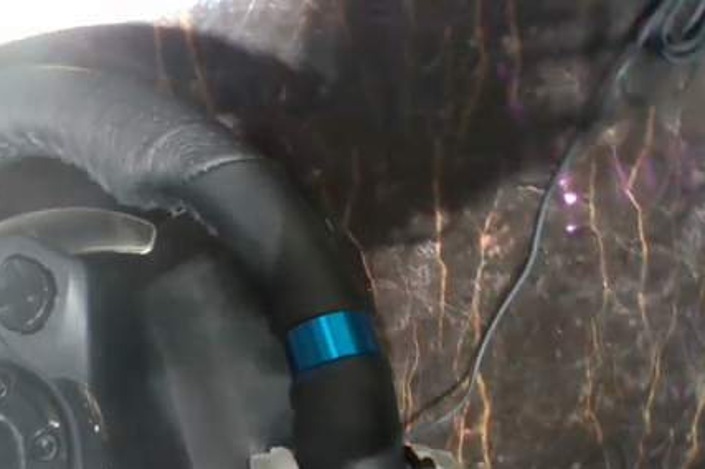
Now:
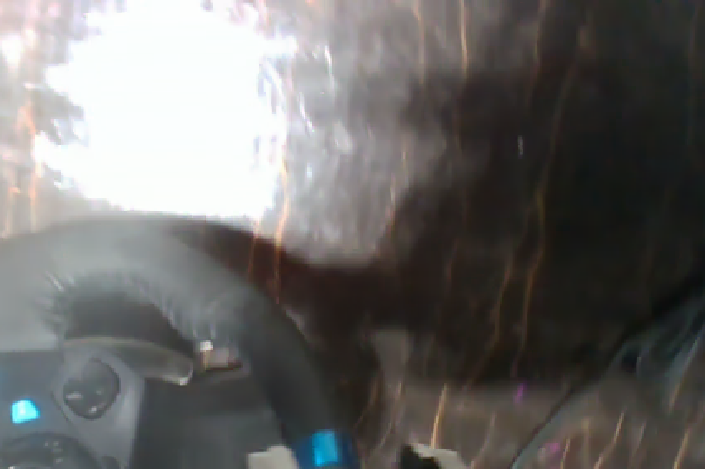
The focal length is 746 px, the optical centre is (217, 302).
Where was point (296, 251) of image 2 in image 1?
[212, 32]
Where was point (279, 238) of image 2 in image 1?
[186, 18]
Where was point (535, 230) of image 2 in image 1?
out of view
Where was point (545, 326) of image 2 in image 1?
[543, 26]
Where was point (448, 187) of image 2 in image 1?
out of view
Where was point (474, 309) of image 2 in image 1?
[452, 33]
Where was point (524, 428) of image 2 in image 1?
[541, 160]
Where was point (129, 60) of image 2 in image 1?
out of view
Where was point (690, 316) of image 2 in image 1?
out of view
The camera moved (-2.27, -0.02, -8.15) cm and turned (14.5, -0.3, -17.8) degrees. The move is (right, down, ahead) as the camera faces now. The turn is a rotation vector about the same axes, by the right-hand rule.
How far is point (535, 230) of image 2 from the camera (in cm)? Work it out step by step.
In image 1: out of view, so can't triangulate
Depth by eye ≈ 43.2 cm
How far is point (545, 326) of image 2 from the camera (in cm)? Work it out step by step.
In image 1: (543, 26)
Lens distortion: small
Without the rotation = (543, 26) rotated by (-14.5, 0.3, 17.8) degrees = (572, 330)
Parallax in x = 572 - 545 = 27 px
Pixels from centre = 572 - 217 = 355 px
Depth = (focal length × move right - pixels from centre × move ahead) / parallax = (746 × (-2.27) - 355 × (-8.15)) / 27 = (-1693.42 - (-2893.25)) / 27 = 1199.83 / 27 = 44.4 cm
